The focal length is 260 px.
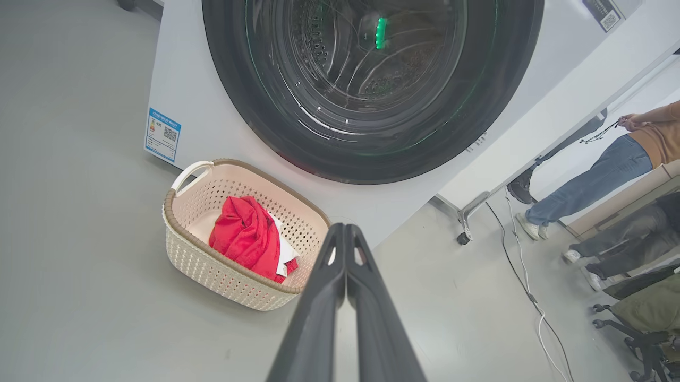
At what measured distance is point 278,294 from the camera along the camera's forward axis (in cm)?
41.2

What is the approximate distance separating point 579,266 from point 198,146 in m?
2.966

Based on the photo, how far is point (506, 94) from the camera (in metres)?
0.361

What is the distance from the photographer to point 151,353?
1.151ft

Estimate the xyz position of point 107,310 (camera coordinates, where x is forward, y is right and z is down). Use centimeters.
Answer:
(34.4, -32.4, 14.7)

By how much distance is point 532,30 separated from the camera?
1.061 ft

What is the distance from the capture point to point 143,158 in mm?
511

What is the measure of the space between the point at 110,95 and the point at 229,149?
0.315 metres

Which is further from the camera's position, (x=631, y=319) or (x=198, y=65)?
(x=631, y=319)

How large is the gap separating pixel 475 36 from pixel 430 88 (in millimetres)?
88

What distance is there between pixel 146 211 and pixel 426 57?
0.540 m

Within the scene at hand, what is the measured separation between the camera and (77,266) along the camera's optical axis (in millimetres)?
349

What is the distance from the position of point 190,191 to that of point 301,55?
0.938 ft

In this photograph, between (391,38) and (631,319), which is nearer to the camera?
(391,38)

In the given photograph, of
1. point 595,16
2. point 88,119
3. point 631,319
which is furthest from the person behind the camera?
point 631,319

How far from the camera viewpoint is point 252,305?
44.9 cm

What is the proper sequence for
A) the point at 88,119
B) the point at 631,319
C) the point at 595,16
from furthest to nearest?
the point at 631,319 → the point at 88,119 → the point at 595,16

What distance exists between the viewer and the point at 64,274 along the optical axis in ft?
1.094

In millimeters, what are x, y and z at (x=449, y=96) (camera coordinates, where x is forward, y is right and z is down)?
(402, 167, -167)

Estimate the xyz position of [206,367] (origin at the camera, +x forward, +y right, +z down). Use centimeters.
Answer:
(38.5, -20.4, 24.9)

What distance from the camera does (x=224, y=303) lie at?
0.456m

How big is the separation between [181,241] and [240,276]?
0.097 meters
